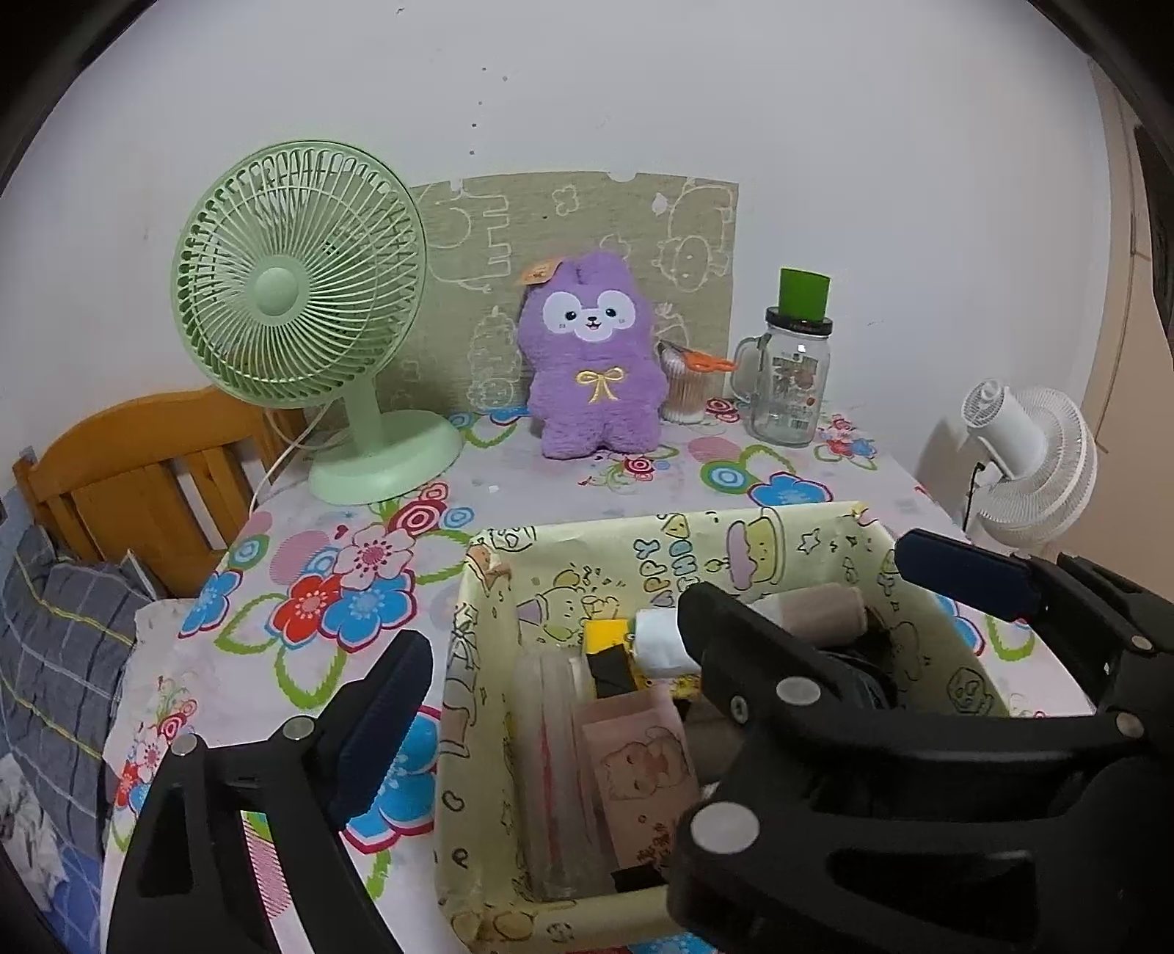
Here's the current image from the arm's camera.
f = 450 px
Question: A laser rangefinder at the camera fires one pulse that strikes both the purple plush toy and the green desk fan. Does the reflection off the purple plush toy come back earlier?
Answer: no

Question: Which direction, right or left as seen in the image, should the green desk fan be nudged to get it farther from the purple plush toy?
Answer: left

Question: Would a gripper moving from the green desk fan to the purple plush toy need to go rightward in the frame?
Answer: yes

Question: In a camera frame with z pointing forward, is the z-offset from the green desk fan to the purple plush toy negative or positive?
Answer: positive

